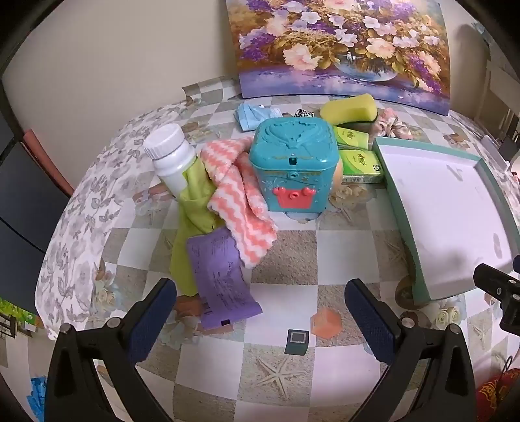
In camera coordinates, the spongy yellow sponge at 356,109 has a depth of 9.6 inches.
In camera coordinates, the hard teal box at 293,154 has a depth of 6.3 inches.
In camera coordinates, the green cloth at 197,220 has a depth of 8.9 inches.
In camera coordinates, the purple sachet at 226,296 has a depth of 6.6 inches.
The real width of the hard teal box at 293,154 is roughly 2.9 inches.
